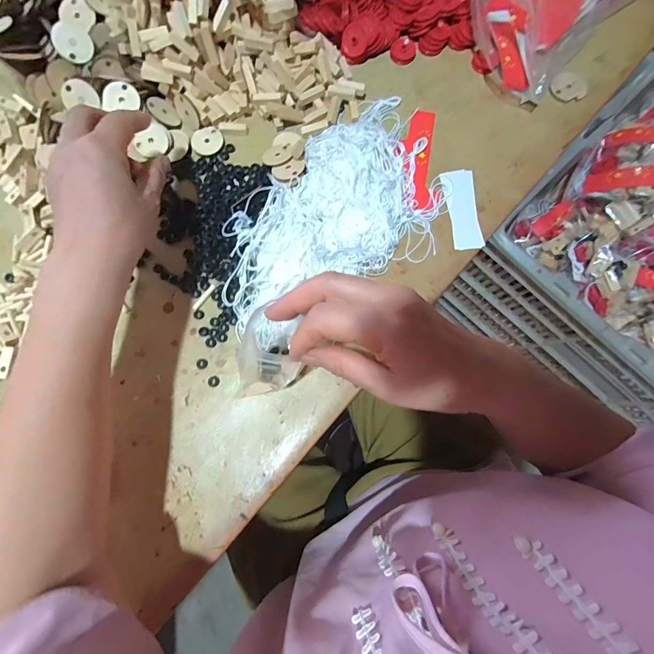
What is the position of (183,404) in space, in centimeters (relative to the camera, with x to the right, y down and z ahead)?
(-13.9, 7.5, 32.7)

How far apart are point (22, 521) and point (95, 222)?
0.637 feet

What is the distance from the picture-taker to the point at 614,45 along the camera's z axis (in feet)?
1.230

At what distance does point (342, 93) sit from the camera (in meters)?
0.372

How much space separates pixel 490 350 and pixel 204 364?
0.255 metres

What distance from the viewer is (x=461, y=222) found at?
14.03 inches

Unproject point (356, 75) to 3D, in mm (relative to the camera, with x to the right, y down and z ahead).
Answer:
(34, -288, 387)

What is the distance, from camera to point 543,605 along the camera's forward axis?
207mm

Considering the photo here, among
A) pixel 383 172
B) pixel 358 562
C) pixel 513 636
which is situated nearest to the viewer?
pixel 513 636

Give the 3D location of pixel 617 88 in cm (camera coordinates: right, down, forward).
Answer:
(32.1, -26.3, 37.4)

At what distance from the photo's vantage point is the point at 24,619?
187 millimetres

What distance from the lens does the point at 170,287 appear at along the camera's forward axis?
34.7 cm

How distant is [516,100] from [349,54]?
19.4 centimetres

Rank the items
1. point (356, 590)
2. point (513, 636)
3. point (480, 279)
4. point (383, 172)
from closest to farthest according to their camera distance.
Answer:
point (513, 636)
point (356, 590)
point (383, 172)
point (480, 279)

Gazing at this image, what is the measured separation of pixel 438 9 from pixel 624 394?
0.568 m

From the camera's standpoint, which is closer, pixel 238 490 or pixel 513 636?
pixel 513 636

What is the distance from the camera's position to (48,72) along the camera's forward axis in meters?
0.344

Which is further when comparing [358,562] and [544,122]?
[544,122]

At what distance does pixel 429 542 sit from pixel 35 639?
25.9 centimetres

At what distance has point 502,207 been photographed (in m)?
0.357

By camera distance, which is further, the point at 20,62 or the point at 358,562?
the point at 20,62

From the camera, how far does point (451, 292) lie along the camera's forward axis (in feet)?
2.197

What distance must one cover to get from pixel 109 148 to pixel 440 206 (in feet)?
0.987
